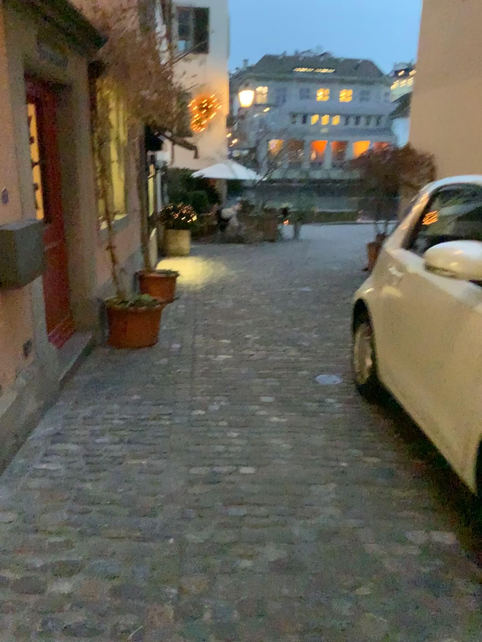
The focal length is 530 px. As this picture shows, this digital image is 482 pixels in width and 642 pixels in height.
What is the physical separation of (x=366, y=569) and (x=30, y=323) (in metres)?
2.07

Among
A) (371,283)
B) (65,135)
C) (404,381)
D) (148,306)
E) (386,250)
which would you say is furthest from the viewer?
(148,306)

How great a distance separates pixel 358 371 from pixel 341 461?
1.02m

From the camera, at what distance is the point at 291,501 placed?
2.30 meters

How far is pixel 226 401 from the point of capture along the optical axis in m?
3.38

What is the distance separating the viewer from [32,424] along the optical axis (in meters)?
2.88

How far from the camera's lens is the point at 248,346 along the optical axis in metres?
4.47

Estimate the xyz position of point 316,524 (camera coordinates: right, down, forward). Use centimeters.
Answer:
(31, 85, 215)

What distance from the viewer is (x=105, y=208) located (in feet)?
15.1

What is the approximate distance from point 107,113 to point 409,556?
155 inches

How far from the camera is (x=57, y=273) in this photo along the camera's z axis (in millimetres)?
4008

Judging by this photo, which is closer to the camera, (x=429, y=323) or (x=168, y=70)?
(x=429, y=323)

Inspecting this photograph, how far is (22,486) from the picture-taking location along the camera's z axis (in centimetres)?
232

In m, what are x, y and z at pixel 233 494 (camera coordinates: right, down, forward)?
(-0.03, 0.80, 2.34)

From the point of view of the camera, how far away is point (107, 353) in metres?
4.24

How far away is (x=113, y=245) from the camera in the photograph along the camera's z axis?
4.85 meters

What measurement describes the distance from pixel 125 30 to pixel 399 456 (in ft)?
11.3

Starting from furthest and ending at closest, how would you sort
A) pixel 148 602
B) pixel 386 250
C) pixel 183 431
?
pixel 386 250 > pixel 183 431 > pixel 148 602

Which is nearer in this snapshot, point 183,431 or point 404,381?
point 404,381

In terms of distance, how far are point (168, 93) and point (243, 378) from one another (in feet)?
8.75

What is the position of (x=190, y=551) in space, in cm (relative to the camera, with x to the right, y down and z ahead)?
(-18, 88, 195)

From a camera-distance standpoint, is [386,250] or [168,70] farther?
[168,70]

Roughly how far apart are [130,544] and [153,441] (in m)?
0.85
